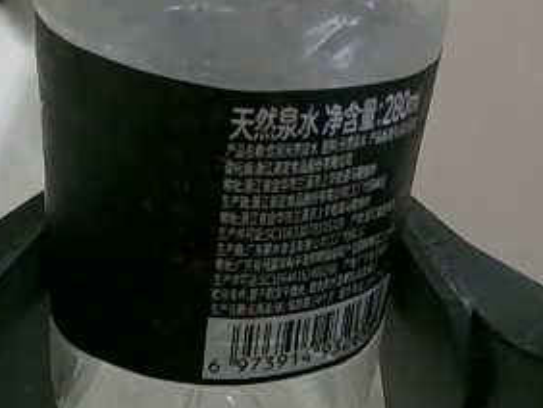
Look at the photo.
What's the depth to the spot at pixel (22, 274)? 10.5 centimetres.
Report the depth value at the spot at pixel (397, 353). 12.1 centimetres.
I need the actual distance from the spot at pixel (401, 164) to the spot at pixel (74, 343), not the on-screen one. 5.6 centimetres.
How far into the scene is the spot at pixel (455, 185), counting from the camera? 56.9 centimetres.
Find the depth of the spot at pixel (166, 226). 10.0 centimetres.
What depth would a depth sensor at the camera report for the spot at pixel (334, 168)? 10.0 centimetres.
